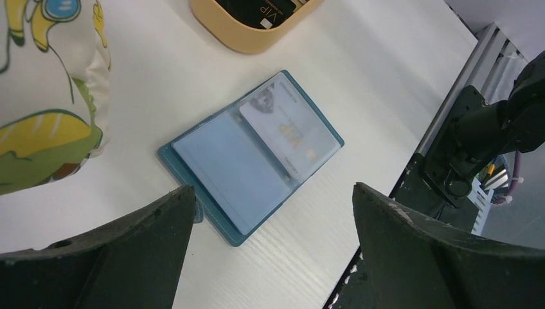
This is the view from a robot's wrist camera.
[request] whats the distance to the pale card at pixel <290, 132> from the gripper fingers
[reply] 12.2 cm.
